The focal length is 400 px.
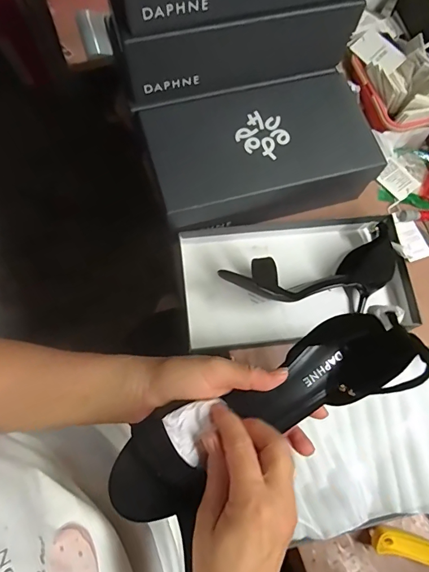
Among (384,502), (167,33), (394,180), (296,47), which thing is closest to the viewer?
(384,502)

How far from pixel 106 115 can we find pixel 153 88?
1.015m

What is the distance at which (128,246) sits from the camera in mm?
1310

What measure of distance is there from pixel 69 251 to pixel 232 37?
38.40 inches

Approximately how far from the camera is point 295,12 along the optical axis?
18.62 inches

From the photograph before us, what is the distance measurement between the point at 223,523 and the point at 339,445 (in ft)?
0.726

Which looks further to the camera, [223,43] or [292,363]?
[223,43]

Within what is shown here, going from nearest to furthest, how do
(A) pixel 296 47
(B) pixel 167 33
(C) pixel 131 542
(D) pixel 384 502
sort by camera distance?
(C) pixel 131 542 → (D) pixel 384 502 → (B) pixel 167 33 → (A) pixel 296 47

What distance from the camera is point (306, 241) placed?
0.583 meters

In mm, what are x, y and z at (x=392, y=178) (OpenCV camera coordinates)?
(271, -164, 611)

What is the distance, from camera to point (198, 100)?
547mm

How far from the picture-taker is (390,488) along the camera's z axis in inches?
16.33

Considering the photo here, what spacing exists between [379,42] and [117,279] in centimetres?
95.8

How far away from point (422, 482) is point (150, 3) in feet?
1.884

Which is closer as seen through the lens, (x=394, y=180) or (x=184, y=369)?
(x=184, y=369)

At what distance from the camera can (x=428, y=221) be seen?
1.952ft

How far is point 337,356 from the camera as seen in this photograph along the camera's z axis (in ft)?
1.074

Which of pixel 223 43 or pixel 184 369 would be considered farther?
pixel 223 43

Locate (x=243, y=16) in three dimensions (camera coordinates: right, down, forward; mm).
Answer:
(33, -312, 463)

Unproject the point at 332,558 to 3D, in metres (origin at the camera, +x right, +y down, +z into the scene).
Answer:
(0.135, 0.313, 0.460)

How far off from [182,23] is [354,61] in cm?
32.4

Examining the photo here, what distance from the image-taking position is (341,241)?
0.591 metres

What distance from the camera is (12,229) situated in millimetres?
1316
